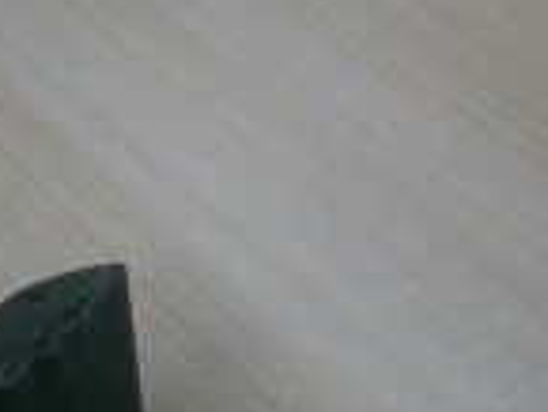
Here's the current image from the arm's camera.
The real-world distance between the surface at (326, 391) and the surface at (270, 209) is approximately 28 mm.
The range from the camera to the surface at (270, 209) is 118 mm.
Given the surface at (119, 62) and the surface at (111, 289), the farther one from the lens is the surface at (119, 62).
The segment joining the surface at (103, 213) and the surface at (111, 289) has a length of 41 mm.
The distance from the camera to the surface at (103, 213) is 122 mm.
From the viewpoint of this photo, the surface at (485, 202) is 113 mm away.
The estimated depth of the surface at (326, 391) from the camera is 103 mm.
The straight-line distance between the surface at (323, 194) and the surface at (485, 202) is 23 mm.
